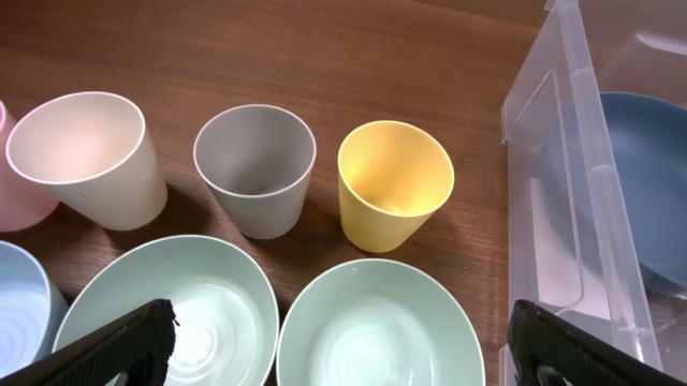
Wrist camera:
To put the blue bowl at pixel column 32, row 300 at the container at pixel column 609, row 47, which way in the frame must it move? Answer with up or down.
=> up
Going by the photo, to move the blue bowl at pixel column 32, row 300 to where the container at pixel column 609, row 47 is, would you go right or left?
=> right
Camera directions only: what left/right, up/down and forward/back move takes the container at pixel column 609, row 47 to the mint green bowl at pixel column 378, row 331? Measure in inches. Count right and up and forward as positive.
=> (-9.0, -9.4, -3.1)
